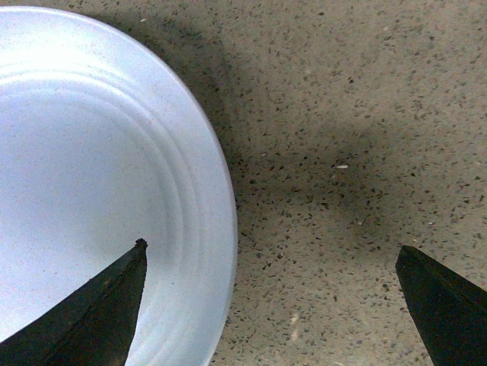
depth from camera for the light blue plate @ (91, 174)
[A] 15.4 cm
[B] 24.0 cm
[A] 15.4 cm
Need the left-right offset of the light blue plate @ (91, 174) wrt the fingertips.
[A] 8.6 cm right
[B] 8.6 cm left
[B] 8.6 cm left
